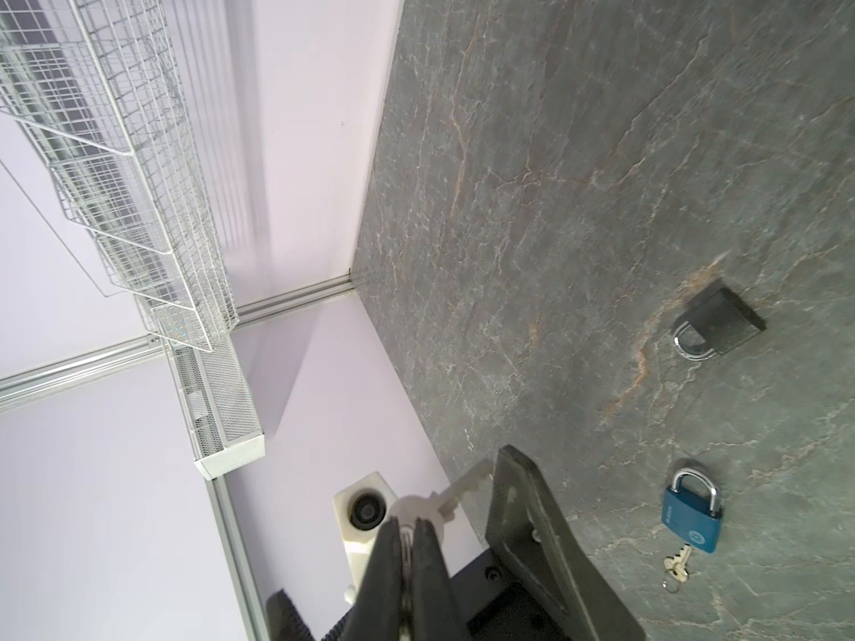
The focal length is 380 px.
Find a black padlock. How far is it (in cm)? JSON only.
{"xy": [719, 315], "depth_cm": 24.0}
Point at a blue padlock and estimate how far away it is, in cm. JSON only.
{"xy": [689, 512], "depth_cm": 29.5}
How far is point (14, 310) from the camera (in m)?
0.542
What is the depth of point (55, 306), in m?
0.568
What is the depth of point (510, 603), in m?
0.165
